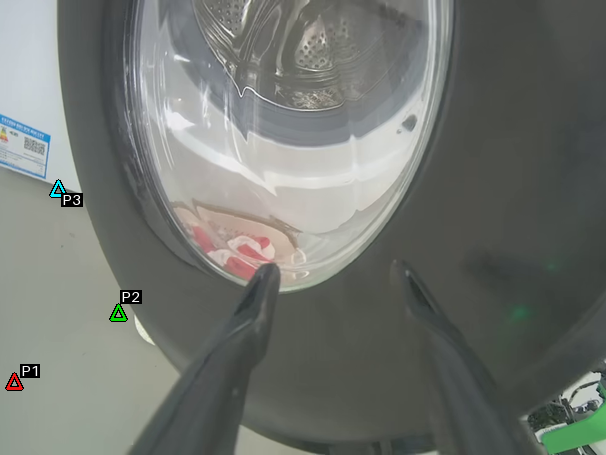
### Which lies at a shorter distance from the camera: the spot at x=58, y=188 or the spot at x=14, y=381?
the spot at x=14, y=381

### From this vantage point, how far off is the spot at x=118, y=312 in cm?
about 54.2 cm

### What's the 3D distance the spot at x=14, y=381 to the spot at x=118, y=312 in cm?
about 16.0 cm

